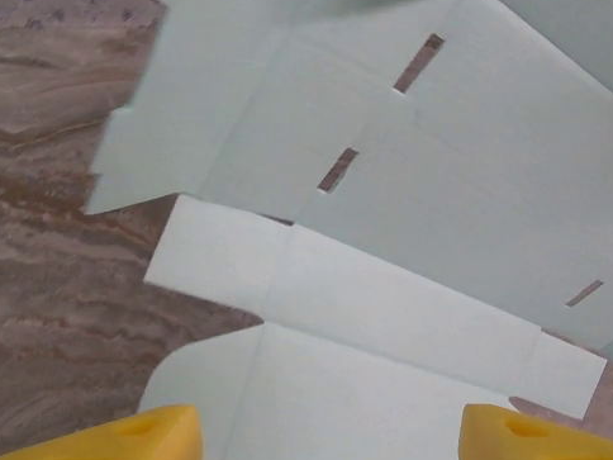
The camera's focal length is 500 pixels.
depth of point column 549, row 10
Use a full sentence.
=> In this image, the depth of point column 549, row 10 is roughly 14.2 centimeters.
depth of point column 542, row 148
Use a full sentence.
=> In this image, the depth of point column 542, row 148 is roughly 17.6 centimeters.
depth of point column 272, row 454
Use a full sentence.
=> In this image, the depth of point column 272, row 454 is roughly 20.7 centimeters.
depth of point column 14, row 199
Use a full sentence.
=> In this image, the depth of point column 14, row 199 is roughly 31.9 centimeters.
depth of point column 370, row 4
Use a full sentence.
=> In this image, the depth of point column 370, row 4 is roughly 13.8 centimeters.
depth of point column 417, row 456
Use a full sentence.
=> In this image, the depth of point column 417, row 456 is roughly 23.4 centimeters.
